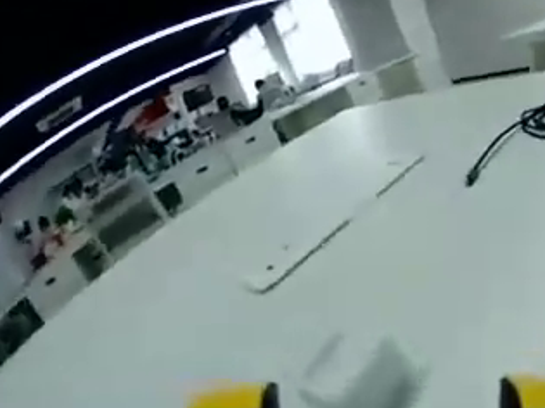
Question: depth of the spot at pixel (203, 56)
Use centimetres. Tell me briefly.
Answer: The camera sees the spot at pixel (203, 56) at a depth of 630 centimetres.

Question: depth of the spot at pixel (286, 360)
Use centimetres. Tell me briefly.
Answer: The camera sees the spot at pixel (286, 360) at a depth of 24 centimetres.

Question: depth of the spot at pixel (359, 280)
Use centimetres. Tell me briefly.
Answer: The camera sees the spot at pixel (359, 280) at a depth of 29 centimetres.

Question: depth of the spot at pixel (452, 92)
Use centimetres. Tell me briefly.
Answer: The camera sees the spot at pixel (452, 92) at a depth of 76 centimetres.

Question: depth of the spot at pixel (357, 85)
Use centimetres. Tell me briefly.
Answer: The camera sees the spot at pixel (357, 85) at a depth of 302 centimetres.

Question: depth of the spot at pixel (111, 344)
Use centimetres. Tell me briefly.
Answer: The camera sees the spot at pixel (111, 344) at a depth of 43 centimetres.

